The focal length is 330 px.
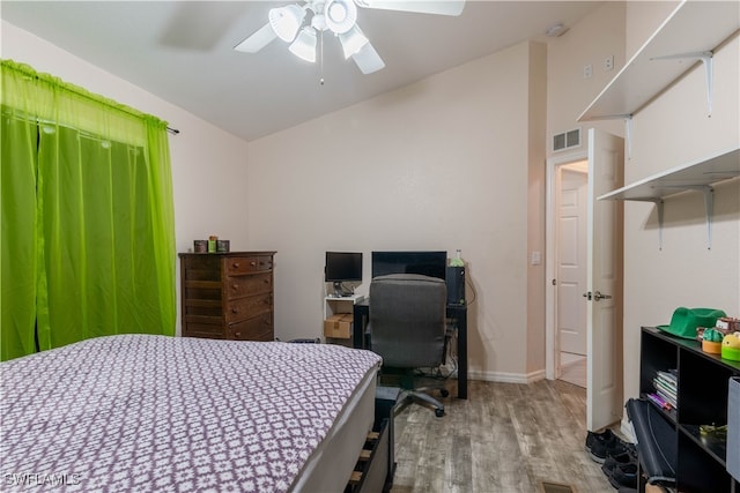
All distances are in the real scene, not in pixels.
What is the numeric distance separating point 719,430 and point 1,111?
3342 millimetres

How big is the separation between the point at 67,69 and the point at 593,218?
11.1 feet

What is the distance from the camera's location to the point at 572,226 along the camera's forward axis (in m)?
3.82

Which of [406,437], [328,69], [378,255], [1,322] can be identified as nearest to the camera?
[1,322]

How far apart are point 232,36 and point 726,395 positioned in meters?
3.10

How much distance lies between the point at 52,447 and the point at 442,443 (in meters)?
1.94

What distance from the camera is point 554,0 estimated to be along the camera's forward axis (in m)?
2.48

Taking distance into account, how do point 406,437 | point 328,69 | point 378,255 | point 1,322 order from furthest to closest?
point 378,255
point 328,69
point 406,437
point 1,322

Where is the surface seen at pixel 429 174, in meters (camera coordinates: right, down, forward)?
(0.59, -0.71, 3.31)

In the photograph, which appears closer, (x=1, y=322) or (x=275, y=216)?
(x=1, y=322)

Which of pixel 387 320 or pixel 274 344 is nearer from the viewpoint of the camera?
pixel 274 344

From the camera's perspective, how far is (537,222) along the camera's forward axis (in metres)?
3.08

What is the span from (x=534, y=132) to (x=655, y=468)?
2623 millimetres

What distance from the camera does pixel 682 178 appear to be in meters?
1.32

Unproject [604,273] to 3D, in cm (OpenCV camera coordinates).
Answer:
(157, 18, 223)

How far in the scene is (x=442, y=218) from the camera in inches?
129

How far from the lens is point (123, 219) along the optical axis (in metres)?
2.24

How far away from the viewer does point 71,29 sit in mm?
1840

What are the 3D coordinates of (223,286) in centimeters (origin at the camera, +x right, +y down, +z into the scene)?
(-118, 33, 268)

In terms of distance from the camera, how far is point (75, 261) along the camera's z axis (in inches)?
75.5

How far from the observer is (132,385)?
3.71 feet

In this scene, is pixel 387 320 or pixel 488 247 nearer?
pixel 387 320

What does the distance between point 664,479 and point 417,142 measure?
9.57 ft
